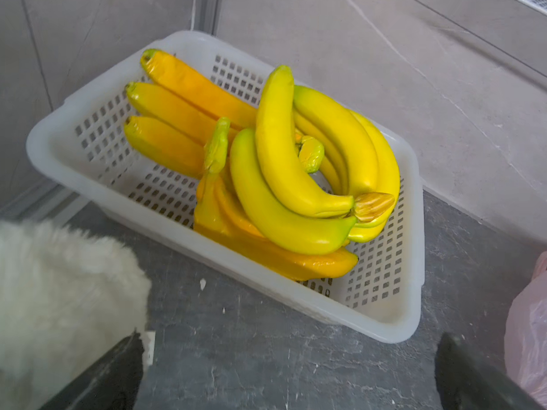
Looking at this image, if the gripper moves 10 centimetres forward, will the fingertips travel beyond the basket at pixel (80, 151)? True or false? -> False.
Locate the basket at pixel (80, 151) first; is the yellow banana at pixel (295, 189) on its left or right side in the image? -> right
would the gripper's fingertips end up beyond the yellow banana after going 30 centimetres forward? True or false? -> True.
